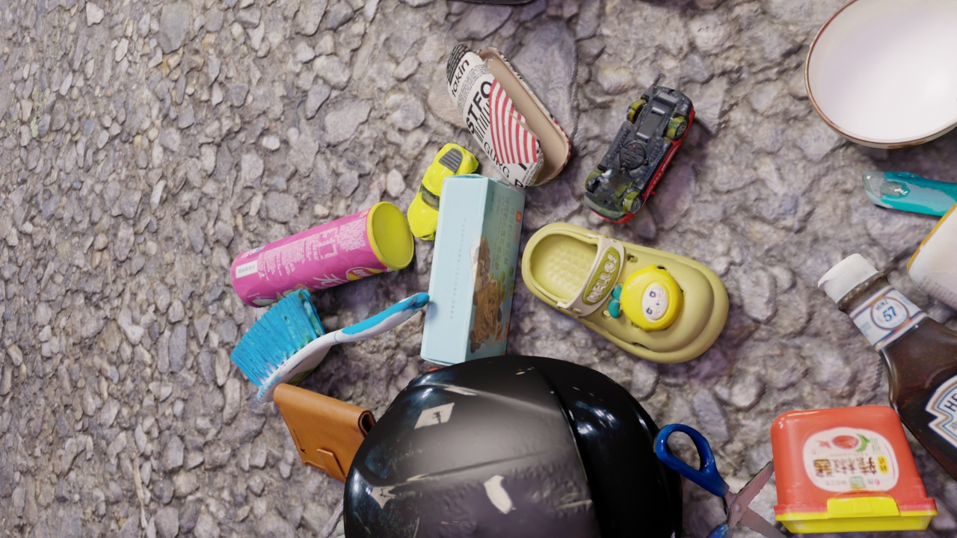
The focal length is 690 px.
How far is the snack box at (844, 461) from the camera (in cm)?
46.9
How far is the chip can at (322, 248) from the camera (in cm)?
75.1
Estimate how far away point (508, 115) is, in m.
0.627
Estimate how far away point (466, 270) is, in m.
0.615
